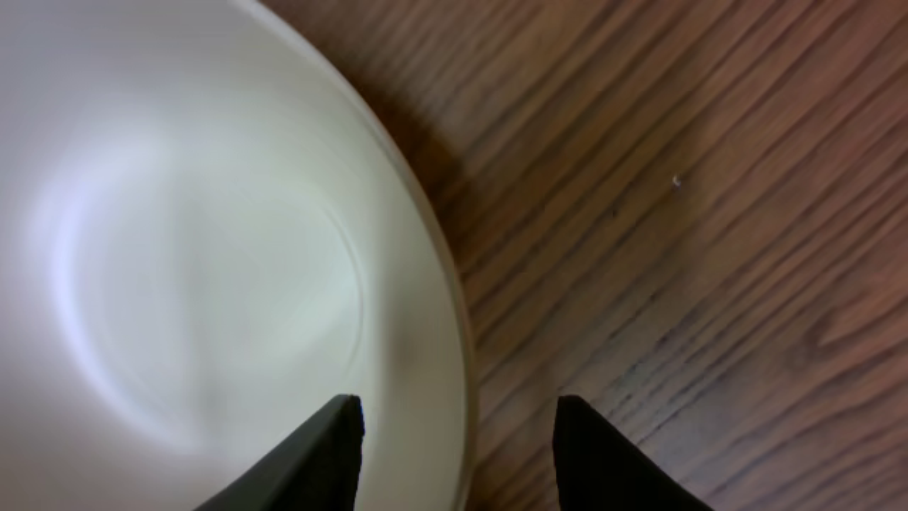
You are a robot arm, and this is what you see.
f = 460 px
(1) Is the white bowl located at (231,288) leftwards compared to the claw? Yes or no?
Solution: yes
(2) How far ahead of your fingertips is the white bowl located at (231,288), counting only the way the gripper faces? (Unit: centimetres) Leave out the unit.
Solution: 5.8
